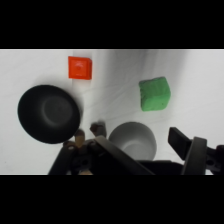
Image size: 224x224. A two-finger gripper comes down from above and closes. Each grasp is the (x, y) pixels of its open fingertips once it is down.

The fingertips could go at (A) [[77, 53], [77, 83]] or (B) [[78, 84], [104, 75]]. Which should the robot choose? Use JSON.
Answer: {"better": "A", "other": "slips"}

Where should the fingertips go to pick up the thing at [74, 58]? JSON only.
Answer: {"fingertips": [[67, 68], [94, 70]]}

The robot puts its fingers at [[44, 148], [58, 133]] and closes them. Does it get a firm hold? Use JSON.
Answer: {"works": false, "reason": "off_balance"}

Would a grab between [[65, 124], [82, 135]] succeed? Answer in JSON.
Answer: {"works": true}

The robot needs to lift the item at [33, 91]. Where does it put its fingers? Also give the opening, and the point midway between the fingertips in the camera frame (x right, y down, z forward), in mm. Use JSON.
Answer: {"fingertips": [[71, 105], [84, 99]], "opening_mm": 44, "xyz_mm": [-106, -34, 377]}

